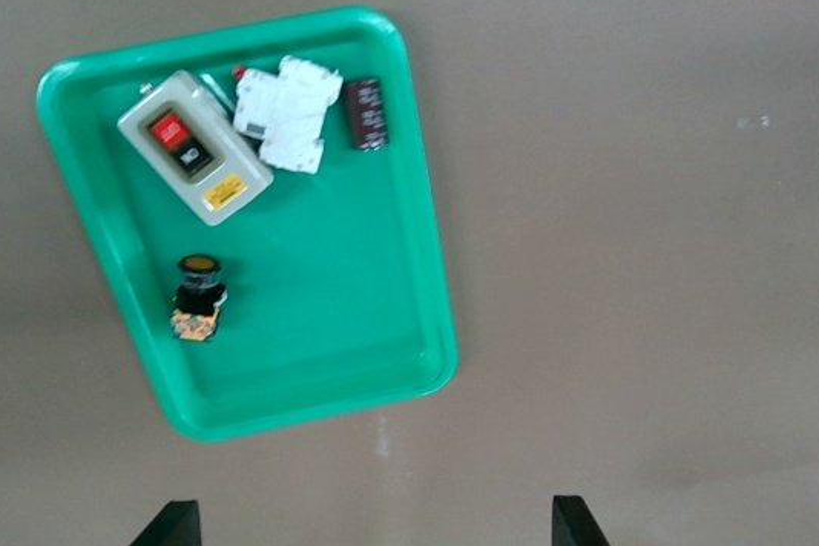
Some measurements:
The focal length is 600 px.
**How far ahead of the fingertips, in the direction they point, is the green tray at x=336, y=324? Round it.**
15 in.

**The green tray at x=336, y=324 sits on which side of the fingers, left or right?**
Left.

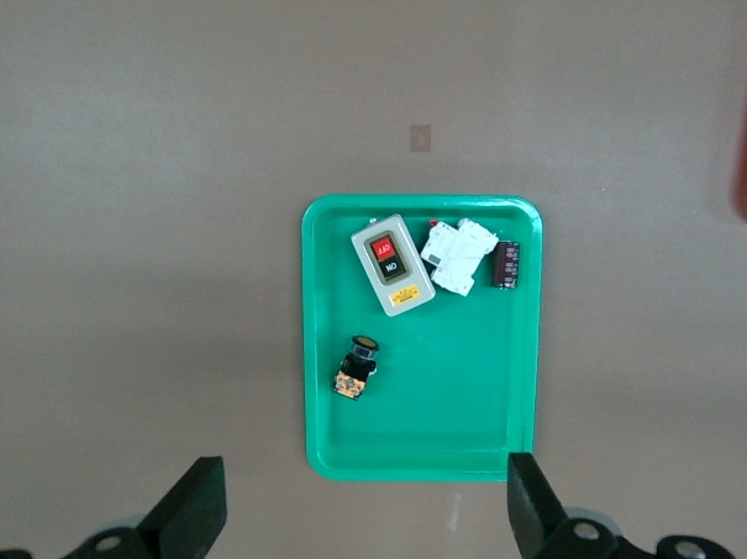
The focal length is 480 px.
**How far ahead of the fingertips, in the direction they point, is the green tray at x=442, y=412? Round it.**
16 in.

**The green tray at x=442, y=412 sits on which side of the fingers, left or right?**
Right.

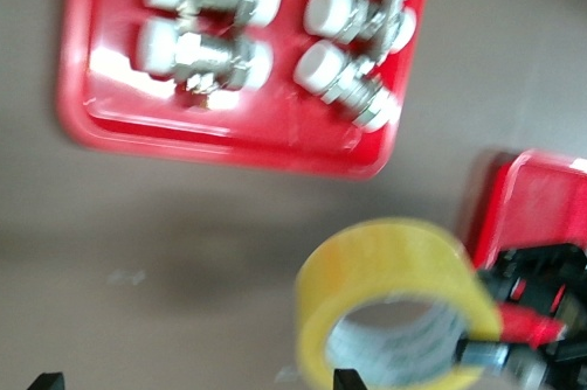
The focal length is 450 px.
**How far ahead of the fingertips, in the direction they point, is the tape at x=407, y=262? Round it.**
5 in.

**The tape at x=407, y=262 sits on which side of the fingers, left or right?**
Right.

